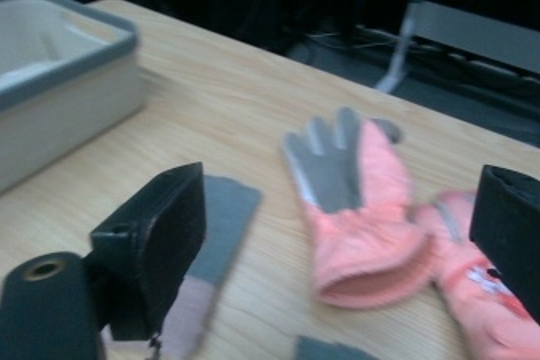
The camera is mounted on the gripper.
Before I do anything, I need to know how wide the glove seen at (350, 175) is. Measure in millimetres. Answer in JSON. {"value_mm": 87}
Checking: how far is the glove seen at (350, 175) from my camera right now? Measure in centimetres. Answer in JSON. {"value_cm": 30.6}
